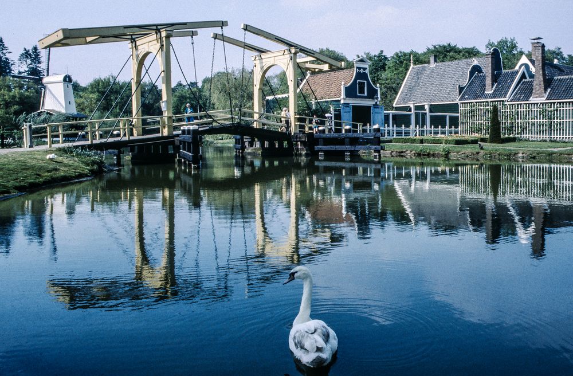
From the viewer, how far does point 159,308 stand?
240 inches

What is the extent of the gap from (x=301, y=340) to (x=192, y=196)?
10.5 metres

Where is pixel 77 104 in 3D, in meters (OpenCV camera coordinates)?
(-16.35, -6.51, 47.94)

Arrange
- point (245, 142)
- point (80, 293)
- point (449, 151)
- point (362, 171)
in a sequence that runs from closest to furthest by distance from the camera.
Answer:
point (80, 293) → point (362, 171) → point (449, 151) → point (245, 142)

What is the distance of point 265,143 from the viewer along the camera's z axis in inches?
1275

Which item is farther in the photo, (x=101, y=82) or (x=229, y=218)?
(x=101, y=82)

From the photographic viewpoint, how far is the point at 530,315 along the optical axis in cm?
585

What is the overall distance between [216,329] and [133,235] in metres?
4.69

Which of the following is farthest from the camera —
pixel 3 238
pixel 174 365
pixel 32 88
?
pixel 32 88

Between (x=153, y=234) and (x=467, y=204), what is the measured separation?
6.73 m

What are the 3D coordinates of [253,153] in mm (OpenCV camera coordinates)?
(-1850, -1914, 34469)

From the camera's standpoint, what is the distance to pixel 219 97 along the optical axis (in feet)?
173

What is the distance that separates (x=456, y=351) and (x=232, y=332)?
76.2 inches

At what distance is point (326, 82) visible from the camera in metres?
42.8

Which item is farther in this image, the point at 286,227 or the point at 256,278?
the point at 286,227

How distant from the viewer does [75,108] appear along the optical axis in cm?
4553

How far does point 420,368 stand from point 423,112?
39.5 meters

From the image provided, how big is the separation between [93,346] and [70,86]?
40798 mm

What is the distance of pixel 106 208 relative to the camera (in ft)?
42.3

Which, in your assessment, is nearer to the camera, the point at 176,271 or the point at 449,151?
the point at 176,271

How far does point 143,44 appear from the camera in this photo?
25.5 meters

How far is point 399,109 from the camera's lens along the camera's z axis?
46.4 meters

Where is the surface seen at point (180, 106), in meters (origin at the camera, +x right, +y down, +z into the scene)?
(-11.95, -9.11, 69.00)
